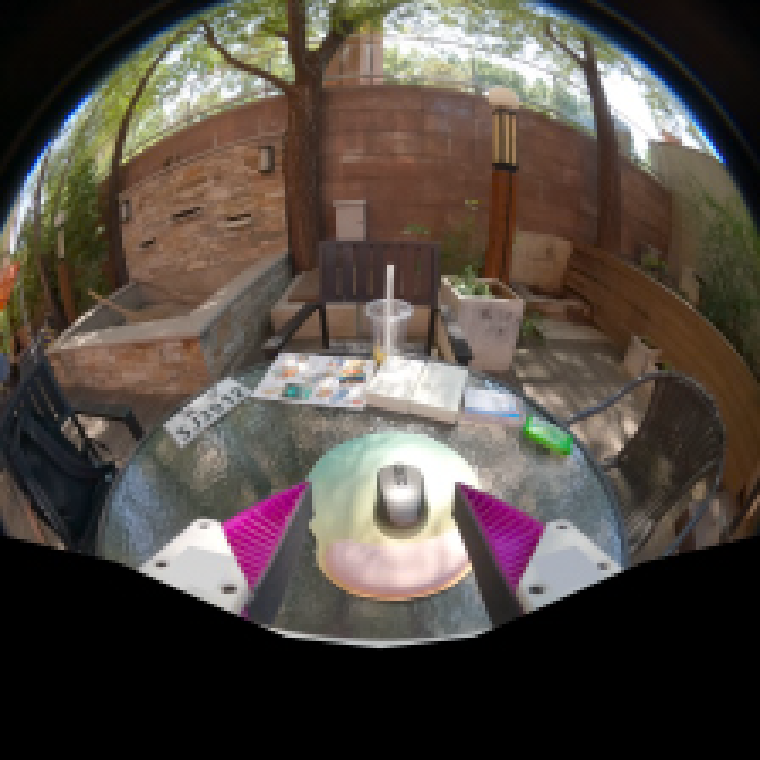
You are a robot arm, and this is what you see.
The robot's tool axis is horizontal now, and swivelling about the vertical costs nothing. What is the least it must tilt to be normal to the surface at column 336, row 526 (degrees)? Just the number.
88
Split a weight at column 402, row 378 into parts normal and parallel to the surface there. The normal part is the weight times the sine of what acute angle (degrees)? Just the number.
89
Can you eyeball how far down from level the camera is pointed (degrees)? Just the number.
36
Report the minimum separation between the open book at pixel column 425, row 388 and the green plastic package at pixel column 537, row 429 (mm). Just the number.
110
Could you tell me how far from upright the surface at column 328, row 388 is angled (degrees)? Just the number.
89
